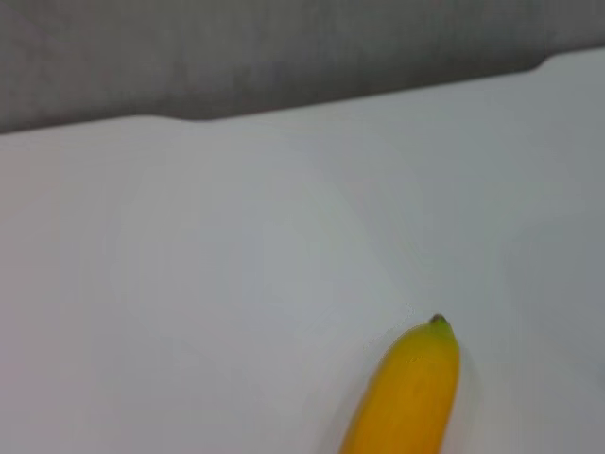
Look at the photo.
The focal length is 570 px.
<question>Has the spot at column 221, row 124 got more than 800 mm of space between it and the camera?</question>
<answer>nope</answer>
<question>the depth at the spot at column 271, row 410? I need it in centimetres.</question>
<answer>28.4 cm</answer>
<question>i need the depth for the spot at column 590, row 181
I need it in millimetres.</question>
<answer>403 mm</answer>
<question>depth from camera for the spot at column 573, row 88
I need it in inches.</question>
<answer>18.7 in</answer>
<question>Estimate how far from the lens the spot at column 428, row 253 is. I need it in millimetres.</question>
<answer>349 mm</answer>
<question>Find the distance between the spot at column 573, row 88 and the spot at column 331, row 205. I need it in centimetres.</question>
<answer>24.9 cm</answer>
